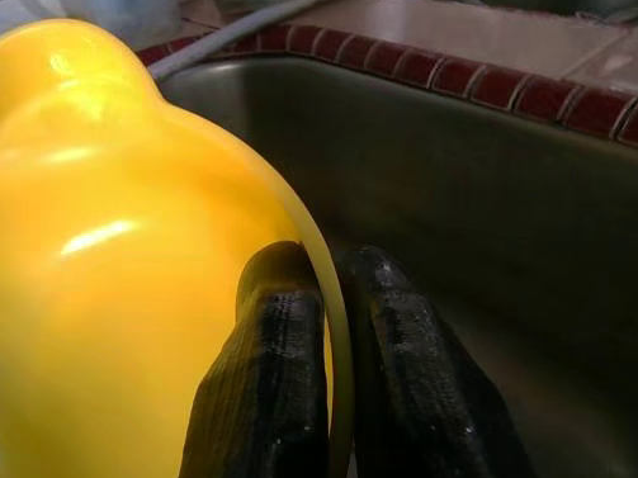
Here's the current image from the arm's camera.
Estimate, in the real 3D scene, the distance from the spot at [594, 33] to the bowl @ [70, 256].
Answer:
0.242 metres
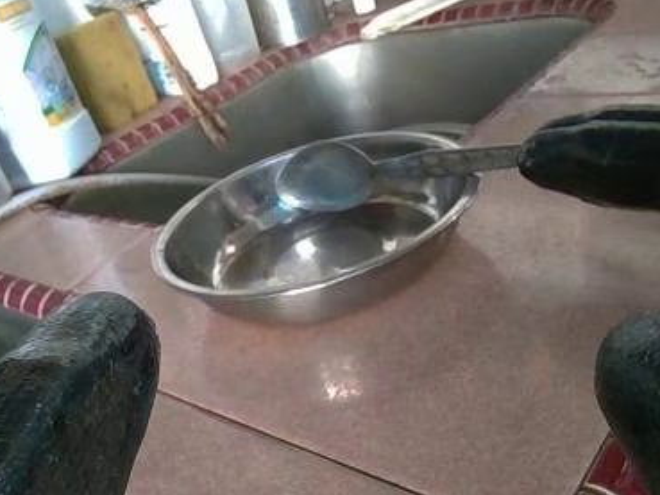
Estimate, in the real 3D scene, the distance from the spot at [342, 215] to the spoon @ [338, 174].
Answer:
0.026 metres
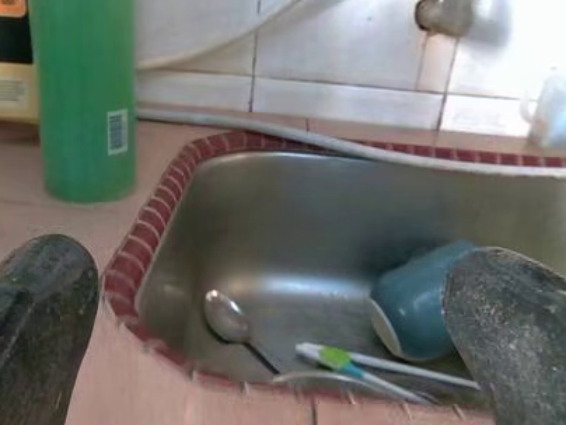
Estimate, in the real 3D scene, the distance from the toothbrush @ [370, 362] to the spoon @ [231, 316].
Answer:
0.124 metres
